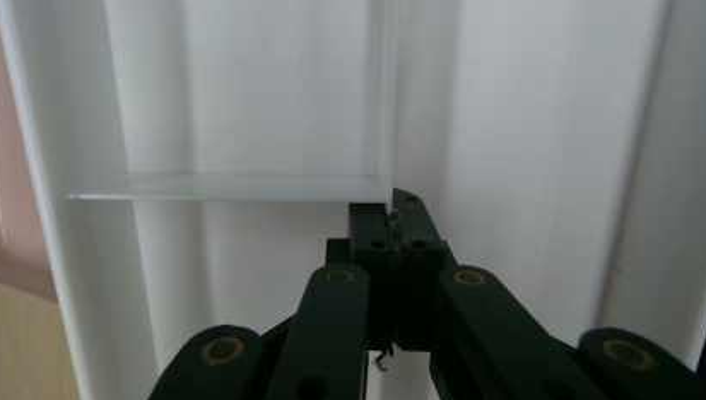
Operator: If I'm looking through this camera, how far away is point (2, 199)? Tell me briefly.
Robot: Its depth is about 17.7 cm.
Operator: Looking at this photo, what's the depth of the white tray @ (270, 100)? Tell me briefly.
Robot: About 15.6 cm.
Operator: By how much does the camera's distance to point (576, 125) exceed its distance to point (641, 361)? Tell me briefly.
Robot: 10.1 cm more distance.
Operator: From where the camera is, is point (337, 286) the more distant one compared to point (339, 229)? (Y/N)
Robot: N.
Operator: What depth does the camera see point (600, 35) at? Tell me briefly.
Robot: Close to 14.9 cm.
